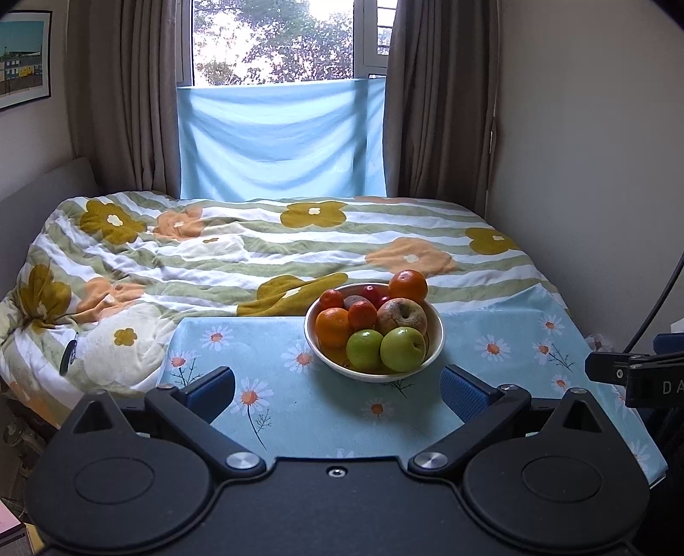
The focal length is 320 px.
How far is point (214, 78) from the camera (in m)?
1.301
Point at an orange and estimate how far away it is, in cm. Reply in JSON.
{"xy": [333, 331], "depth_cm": 42.5}
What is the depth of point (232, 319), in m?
0.506
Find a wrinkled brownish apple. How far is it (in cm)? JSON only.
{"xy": [400, 311], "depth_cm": 42.4}
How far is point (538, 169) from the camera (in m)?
1.051
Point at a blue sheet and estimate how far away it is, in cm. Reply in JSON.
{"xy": [281, 140], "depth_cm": 151.7}
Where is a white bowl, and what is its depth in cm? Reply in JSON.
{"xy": [435, 331], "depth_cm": 45.2}
